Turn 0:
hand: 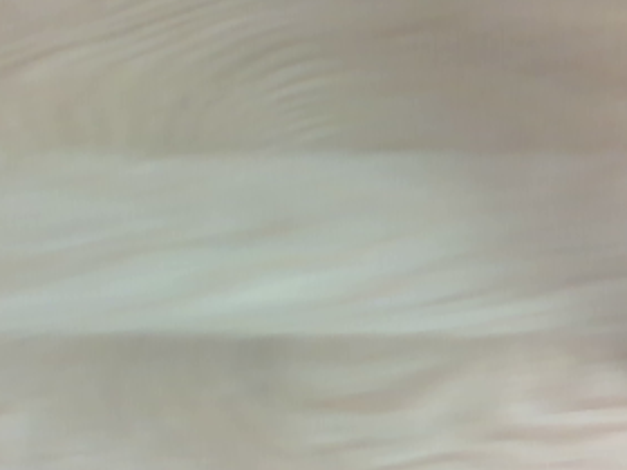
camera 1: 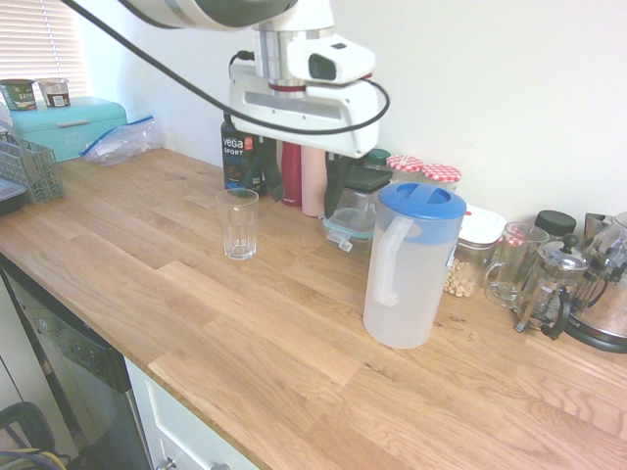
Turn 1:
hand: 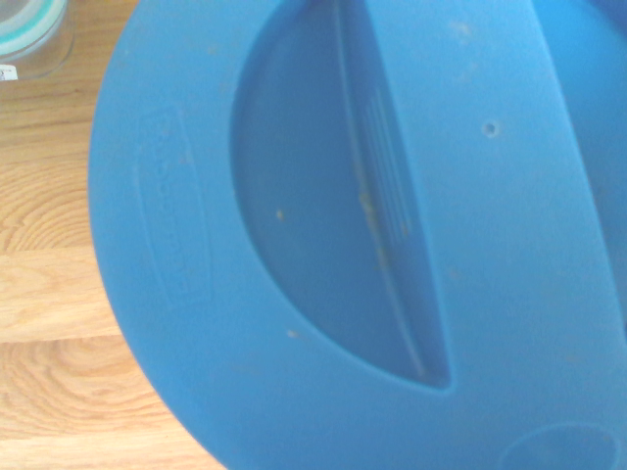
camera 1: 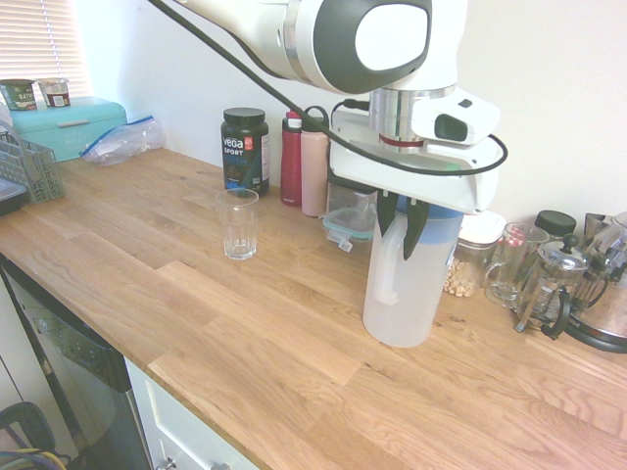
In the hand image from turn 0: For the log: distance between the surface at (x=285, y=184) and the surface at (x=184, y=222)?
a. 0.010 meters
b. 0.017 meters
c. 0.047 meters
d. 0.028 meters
d

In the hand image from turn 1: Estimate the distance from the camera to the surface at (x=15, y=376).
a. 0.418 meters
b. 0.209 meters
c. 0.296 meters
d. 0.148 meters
c

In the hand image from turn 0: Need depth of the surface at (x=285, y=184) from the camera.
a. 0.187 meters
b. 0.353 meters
b

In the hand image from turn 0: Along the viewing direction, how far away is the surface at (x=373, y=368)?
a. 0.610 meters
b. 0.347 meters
b

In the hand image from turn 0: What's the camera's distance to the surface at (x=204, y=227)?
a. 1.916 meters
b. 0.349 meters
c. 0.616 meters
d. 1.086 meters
b

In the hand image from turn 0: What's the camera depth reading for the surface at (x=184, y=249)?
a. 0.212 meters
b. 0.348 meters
b

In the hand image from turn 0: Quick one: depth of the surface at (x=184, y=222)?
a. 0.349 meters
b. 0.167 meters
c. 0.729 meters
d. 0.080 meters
a

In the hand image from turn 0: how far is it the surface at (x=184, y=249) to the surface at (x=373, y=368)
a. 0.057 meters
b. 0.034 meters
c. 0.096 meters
a

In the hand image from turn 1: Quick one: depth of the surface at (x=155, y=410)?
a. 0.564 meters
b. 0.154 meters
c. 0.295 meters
c

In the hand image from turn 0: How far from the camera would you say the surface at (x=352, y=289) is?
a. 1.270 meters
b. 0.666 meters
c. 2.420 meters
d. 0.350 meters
d

